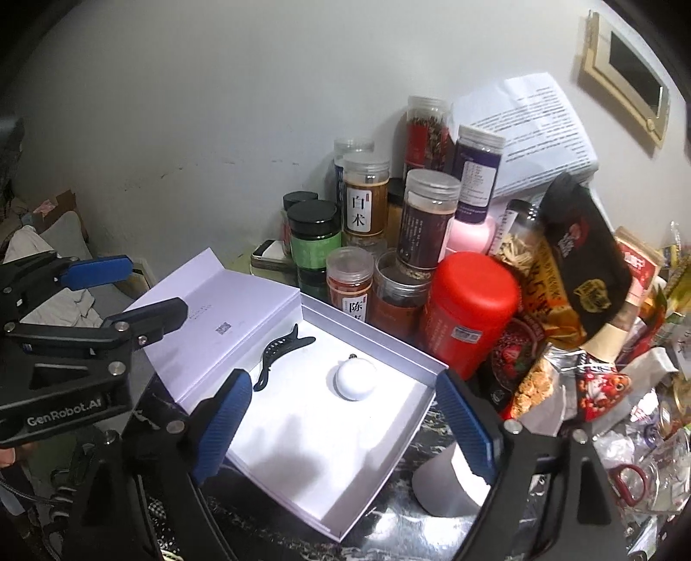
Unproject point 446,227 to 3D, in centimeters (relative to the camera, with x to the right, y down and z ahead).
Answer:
(11.1, -7.6, 26.1)

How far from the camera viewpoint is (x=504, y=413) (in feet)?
0.878

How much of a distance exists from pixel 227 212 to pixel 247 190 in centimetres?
7.7

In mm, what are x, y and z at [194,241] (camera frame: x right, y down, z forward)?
(-371, -142, 583)

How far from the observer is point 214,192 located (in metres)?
0.478

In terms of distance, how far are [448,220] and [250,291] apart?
297 millimetres

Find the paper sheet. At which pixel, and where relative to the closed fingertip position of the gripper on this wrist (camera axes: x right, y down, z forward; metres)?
(539, 125), offset (0.264, -0.269, 0.095)

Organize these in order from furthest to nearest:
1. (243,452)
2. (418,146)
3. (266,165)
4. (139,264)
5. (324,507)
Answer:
(139,264)
(266,165)
(418,146)
(243,452)
(324,507)

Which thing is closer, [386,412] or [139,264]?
[386,412]

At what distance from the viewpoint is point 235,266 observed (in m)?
0.510

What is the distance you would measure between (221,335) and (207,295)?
0.134 metres

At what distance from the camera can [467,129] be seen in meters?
0.229

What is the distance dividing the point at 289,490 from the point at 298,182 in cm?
46.0

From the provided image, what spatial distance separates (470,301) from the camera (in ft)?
0.764

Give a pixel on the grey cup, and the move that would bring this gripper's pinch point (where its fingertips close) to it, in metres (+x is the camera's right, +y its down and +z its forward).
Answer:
(449, 483), offset (0.080, 0.104, 0.025)

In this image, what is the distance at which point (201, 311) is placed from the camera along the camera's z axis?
38.0 cm

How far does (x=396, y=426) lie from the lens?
0.285 metres

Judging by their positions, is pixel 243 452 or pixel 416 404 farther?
pixel 416 404

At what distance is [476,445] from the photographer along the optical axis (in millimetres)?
71
